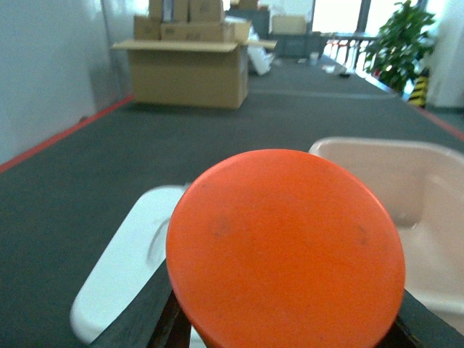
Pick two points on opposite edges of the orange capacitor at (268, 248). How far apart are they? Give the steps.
True size ≈ 5.2 cm
Edge pixels: (166, 248), (402, 248)
Apparent size = 402 - 166 = 236 px
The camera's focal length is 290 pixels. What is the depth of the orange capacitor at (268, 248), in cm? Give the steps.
Distance from the camera = focal length · true size / apparent size = 290 · 5.2 / 236 = 6.4 cm
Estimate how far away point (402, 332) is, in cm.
6.2
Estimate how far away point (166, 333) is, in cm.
6.6
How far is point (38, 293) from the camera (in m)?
0.40
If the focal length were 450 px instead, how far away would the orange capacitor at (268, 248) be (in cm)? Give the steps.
Distance from the camera = focal length · true size / apparent size = 450 · 5.2 / 236 = 9.9 cm
